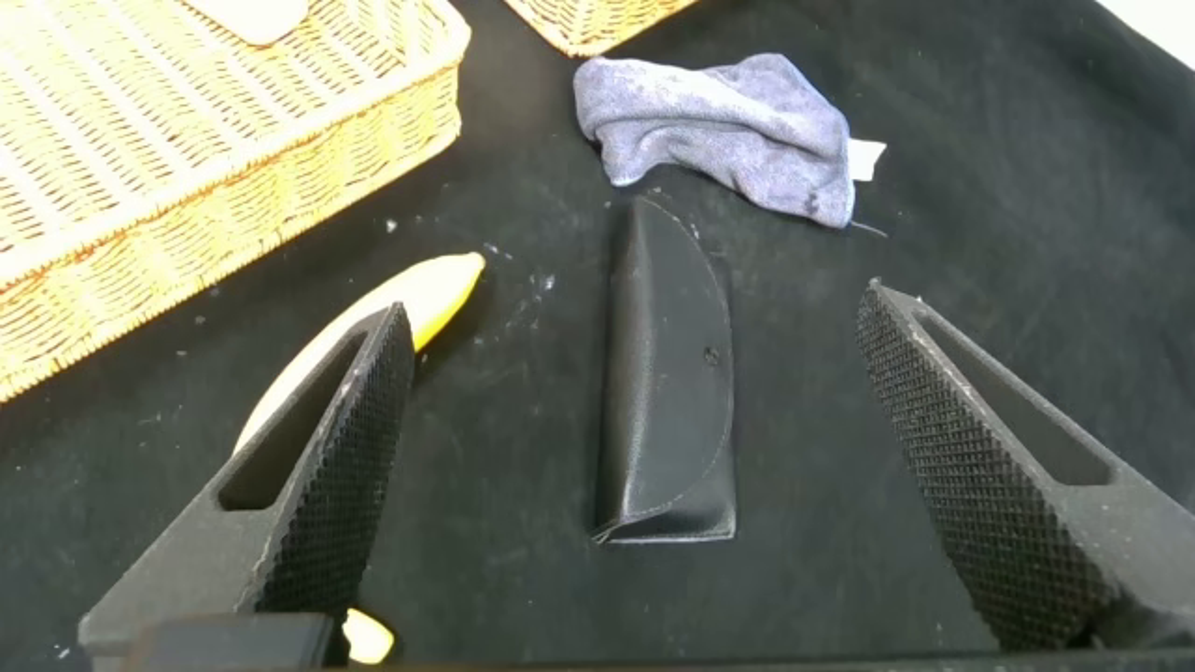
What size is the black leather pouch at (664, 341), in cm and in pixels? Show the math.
Actual span ≈ 16.9 cm
Endpoints: (664, 211), (664, 542)
Apparent span = 542 − 211 = 331 px
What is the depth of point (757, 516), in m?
0.30
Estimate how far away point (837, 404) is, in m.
0.34
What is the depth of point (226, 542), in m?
0.07
